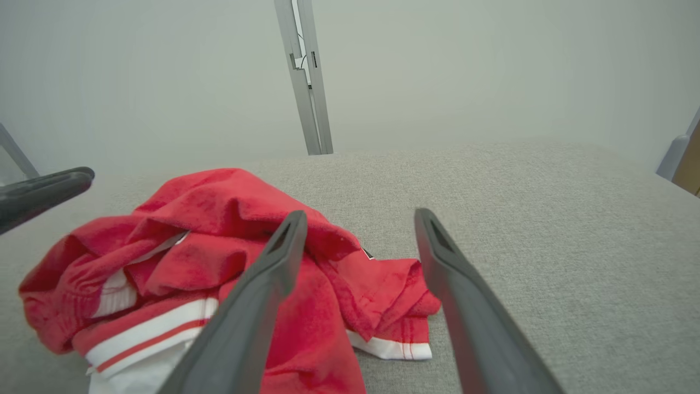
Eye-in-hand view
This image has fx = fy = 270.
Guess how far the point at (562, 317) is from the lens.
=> Close to 182mm.
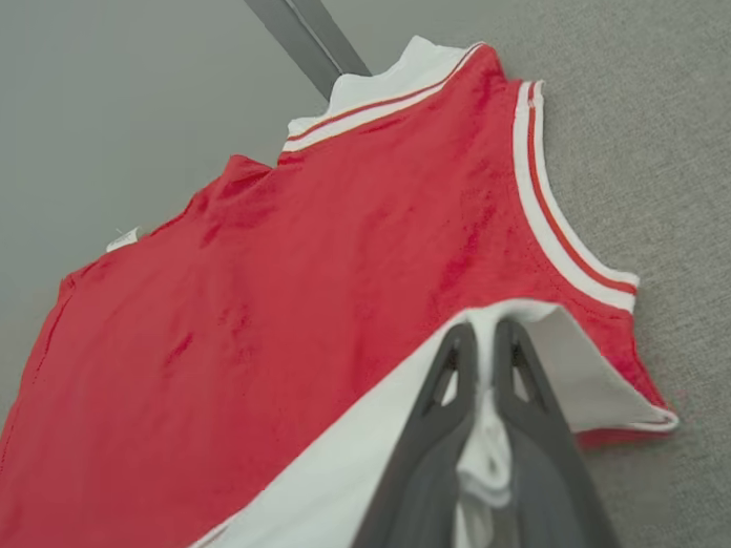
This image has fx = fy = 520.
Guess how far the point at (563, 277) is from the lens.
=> Close to 203mm.
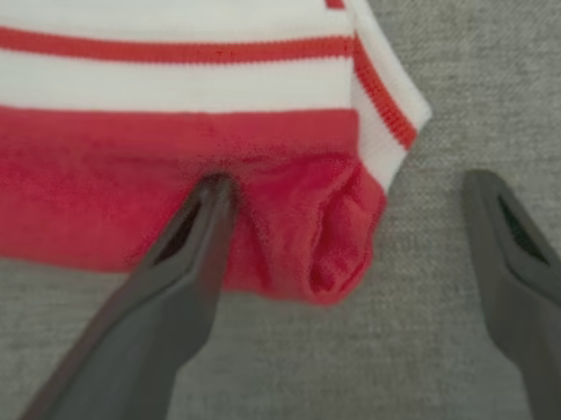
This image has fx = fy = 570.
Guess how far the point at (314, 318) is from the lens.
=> Close to 101mm.
